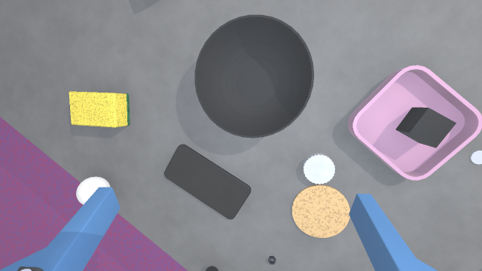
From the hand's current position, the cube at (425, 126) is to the right.
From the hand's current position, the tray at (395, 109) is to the right.
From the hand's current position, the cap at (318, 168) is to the right.
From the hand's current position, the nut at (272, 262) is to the right.
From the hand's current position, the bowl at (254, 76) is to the right.
